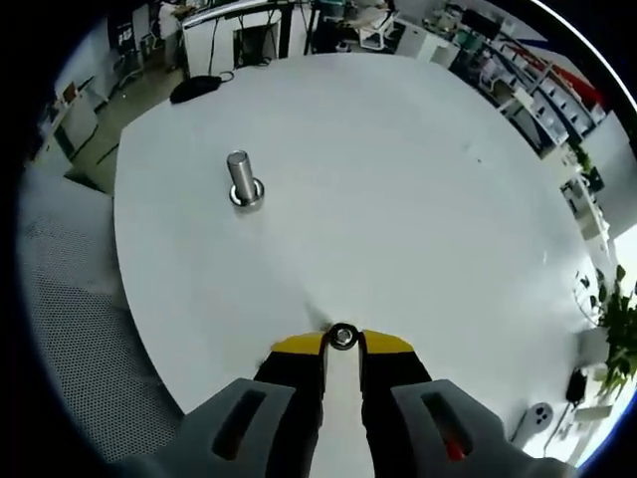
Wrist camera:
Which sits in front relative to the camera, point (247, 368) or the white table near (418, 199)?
point (247, 368)
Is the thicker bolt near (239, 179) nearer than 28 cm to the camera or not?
yep
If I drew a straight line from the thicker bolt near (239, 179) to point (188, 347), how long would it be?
16.3 cm
